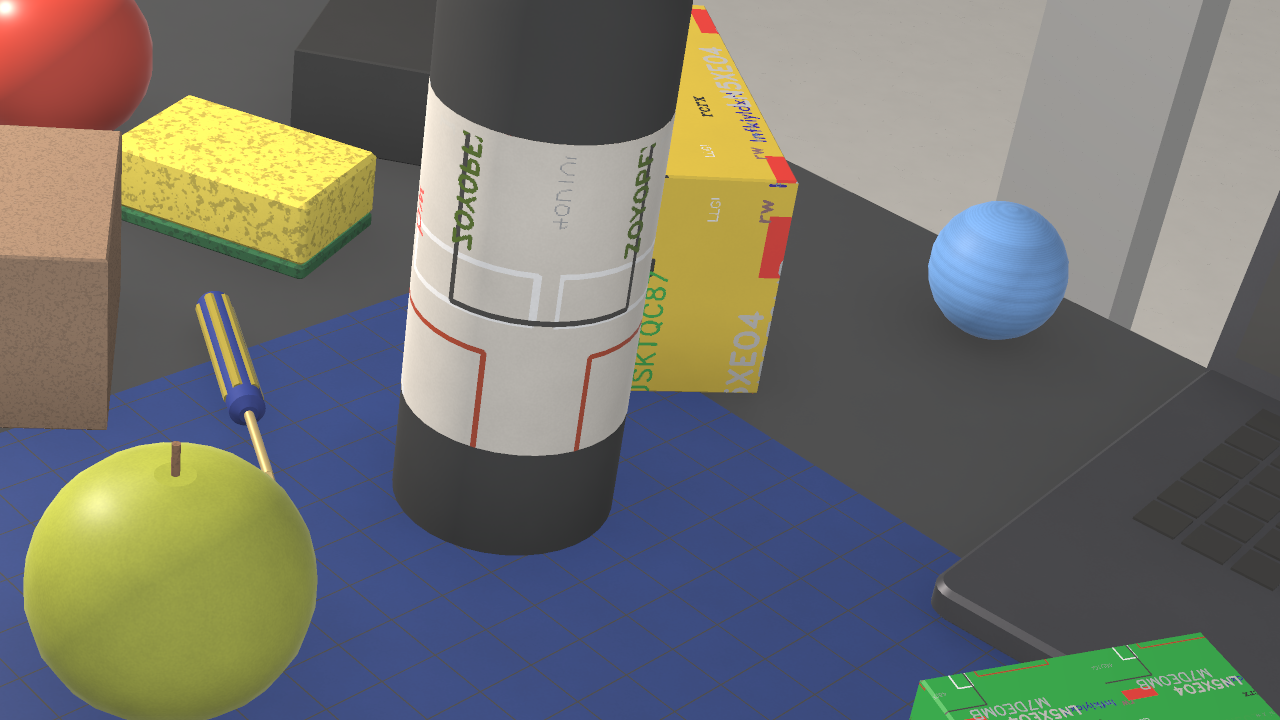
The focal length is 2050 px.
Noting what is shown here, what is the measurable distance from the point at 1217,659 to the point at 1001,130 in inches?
112.67

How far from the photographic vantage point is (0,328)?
676 mm

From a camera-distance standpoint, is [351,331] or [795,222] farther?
[795,222]

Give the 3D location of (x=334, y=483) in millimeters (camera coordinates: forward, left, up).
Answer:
(697, 104, -42)

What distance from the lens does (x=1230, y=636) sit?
26.49 inches

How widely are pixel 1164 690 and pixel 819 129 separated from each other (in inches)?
108.30

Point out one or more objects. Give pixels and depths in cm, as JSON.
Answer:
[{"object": "ball", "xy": [998, 270], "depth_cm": 81.3}, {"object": "sponge", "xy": [245, 186], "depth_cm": 80.3}]

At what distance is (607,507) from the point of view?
0.697 meters

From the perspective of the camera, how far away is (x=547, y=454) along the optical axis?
65.7cm

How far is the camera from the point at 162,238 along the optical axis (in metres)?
0.826

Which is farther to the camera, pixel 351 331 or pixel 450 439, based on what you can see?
pixel 351 331

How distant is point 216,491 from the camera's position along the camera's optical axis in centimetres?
56.1

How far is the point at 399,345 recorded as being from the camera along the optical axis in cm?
77.8

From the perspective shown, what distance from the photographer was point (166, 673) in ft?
1.797

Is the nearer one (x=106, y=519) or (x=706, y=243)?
(x=106, y=519)

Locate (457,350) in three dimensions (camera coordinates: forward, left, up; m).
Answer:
(0.641, 0.057, 0.003)

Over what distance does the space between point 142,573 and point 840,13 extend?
10.791 ft

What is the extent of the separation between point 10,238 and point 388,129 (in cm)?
25.8
